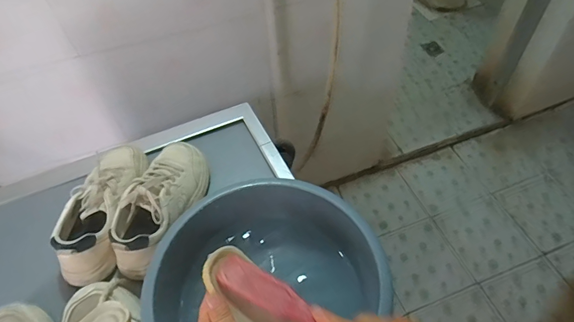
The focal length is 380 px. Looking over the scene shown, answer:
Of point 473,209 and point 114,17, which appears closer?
point 114,17

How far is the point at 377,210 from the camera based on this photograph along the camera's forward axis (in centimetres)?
161.3

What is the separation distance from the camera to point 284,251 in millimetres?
597

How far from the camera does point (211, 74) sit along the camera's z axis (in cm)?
108.6

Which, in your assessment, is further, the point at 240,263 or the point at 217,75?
the point at 217,75

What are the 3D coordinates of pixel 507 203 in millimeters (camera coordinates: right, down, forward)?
(949, 183, 1612)

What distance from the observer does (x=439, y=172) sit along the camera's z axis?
168.7 cm

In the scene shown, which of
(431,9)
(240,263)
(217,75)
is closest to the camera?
(240,263)

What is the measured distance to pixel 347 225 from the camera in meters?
0.52

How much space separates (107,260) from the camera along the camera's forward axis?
1.851 ft

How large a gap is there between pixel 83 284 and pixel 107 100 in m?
0.59

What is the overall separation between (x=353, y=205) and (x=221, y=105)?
31.22 inches

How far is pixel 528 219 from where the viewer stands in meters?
1.58

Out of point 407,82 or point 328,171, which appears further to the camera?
point 407,82

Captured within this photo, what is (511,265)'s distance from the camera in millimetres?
1448

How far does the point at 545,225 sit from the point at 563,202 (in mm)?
146

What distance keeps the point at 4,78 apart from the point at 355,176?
1300mm

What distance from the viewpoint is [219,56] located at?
105.1 cm

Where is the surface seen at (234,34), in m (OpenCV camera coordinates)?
(-0.141, -0.341, 1.007)

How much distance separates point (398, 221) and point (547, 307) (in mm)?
584

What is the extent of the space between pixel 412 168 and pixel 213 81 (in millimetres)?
1028

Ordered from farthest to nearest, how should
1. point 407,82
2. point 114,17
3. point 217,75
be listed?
point 407,82, point 217,75, point 114,17

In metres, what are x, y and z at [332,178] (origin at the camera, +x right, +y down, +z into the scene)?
(0.203, 0.078, 1.690)
